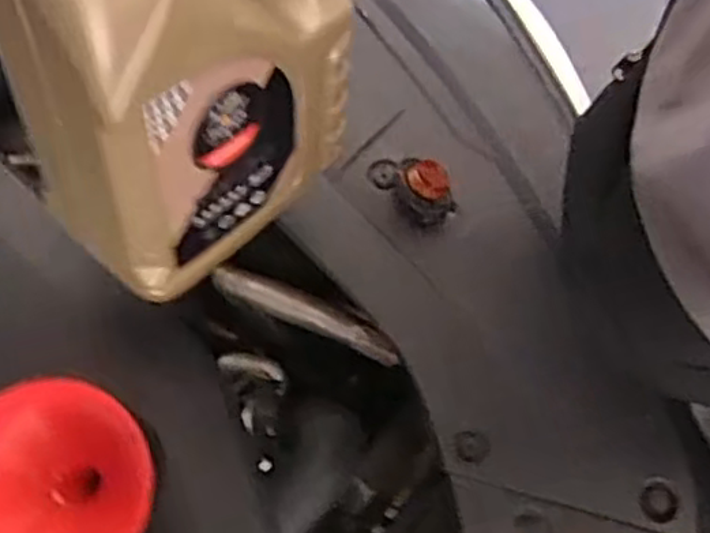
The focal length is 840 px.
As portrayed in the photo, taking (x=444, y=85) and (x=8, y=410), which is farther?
(x=444, y=85)

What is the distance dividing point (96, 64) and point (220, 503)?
444 millimetres

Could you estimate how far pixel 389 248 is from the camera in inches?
27.89

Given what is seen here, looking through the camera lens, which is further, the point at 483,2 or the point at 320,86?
the point at 483,2

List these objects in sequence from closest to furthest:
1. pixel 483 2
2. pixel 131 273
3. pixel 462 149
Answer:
pixel 131 273 → pixel 462 149 → pixel 483 2

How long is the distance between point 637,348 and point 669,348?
1.60 inches

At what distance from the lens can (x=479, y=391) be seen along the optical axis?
2.197 feet

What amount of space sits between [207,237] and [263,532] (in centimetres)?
29.2

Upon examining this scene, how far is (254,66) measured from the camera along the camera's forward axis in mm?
475

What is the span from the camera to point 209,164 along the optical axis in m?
0.498

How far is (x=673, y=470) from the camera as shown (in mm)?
673

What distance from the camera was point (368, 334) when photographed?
0.769 meters

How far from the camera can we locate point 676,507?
66.3 centimetres

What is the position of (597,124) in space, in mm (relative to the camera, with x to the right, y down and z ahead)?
(168, -98, 580)

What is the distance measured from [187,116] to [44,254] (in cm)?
30.8

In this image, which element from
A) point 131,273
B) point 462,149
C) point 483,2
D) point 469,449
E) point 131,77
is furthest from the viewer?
point 483,2

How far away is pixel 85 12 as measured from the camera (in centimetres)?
38.7

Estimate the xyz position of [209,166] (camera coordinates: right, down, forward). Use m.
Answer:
(-0.087, -0.060, 0.499)

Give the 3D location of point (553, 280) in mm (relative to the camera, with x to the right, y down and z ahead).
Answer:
(166, 11, 705)

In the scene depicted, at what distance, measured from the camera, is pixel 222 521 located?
0.716m

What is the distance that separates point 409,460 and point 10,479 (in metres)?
0.403

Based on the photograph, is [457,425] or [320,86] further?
[457,425]

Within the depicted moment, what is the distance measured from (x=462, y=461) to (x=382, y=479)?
191 millimetres
